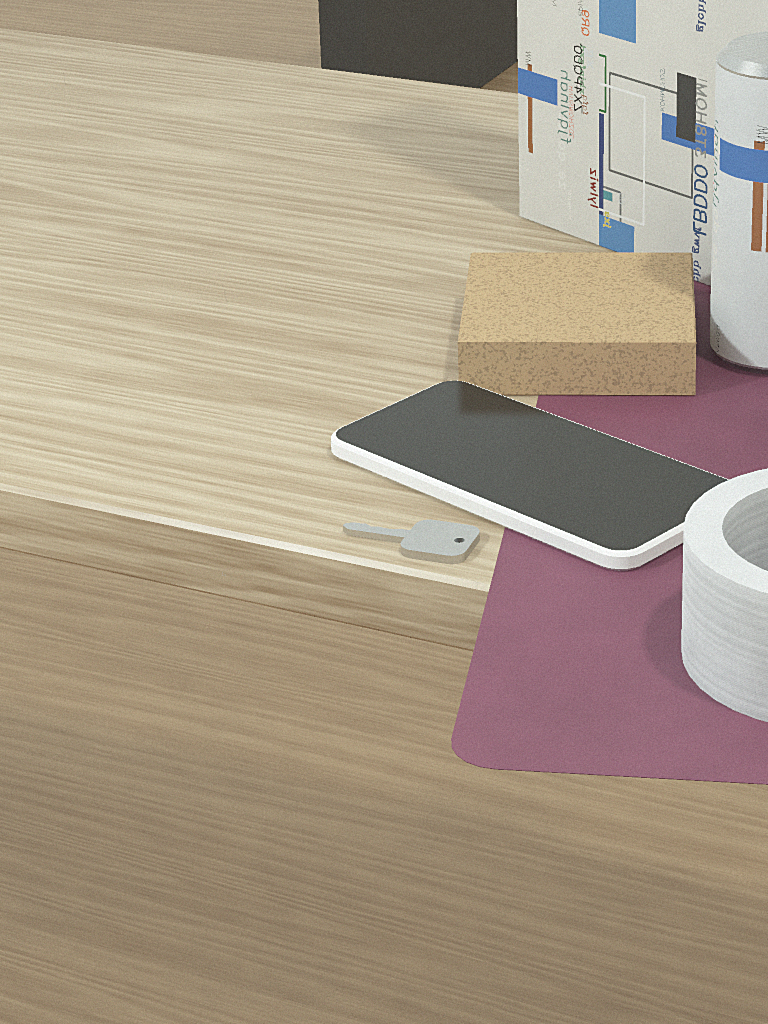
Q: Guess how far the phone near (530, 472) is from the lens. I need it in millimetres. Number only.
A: 1065
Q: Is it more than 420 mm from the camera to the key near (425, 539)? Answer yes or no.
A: yes
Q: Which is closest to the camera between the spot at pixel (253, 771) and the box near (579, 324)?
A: box near (579, 324)
